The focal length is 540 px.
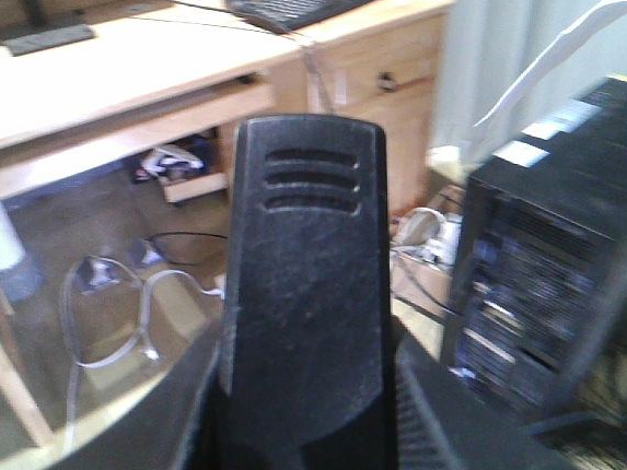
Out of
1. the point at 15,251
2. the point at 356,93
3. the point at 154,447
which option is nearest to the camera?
the point at 154,447

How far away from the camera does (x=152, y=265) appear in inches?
66.17

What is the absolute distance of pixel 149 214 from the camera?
6.183 ft

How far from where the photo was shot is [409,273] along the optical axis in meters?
1.432

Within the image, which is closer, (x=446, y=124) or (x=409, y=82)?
(x=409, y=82)

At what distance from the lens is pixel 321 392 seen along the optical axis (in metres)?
0.099

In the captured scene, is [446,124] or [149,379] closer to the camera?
[149,379]

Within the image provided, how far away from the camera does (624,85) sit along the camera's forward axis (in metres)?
1.170

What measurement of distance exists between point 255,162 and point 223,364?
0.140 feet

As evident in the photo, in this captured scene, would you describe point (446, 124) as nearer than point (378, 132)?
No

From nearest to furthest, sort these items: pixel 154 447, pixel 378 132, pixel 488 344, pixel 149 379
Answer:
pixel 154 447 → pixel 378 132 → pixel 488 344 → pixel 149 379

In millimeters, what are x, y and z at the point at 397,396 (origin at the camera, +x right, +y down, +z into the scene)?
(15, 29, 100)

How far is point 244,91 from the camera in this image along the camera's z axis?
1.032m

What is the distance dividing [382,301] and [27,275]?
5.653 ft

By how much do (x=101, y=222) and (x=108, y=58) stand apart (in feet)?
3.138

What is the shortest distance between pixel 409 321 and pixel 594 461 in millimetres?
489

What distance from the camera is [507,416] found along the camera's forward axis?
118.7 cm

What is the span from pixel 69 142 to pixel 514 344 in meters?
0.889

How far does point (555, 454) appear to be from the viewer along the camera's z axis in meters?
0.072

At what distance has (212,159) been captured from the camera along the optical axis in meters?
1.926

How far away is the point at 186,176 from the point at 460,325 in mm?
1138

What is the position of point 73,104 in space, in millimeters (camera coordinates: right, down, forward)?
(-390, -213, 873)

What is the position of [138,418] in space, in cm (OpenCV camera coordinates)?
(-2.5, 2.6, 7.9)
